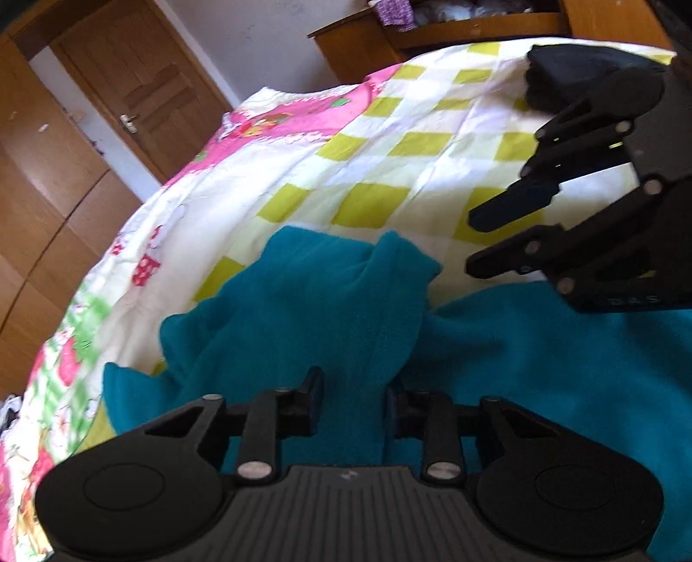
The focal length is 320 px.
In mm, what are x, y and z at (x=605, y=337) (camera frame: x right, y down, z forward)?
(121, 18, 115)

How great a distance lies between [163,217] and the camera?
1.699 ft

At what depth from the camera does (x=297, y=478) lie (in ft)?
0.187

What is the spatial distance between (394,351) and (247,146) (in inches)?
14.30

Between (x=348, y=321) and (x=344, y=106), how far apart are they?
0.387m

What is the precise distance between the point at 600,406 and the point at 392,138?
330 millimetres

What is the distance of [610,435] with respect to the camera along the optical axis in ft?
0.307

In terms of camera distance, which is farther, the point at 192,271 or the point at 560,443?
the point at 192,271

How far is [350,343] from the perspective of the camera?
150 millimetres

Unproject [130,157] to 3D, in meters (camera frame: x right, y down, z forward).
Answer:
(-1.613, -1.060, 1.808)

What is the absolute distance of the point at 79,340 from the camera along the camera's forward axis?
408mm

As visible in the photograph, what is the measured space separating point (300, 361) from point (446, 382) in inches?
2.95

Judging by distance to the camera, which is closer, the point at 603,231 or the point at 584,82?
the point at 603,231

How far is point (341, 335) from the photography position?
0.154 metres

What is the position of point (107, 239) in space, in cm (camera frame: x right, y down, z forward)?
(-142.0, -35.9, 148.2)

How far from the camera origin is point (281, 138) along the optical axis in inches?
14.76

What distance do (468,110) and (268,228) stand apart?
264 mm

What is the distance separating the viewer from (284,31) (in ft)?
4.768

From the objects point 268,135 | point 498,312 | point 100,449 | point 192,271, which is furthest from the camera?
point 268,135

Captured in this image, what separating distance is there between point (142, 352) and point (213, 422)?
268 mm

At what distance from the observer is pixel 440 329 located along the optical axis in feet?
0.478

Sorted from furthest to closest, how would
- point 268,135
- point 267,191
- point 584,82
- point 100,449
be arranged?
1. point 268,135
2. point 267,191
3. point 584,82
4. point 100,449

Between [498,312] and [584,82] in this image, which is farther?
[584,82]
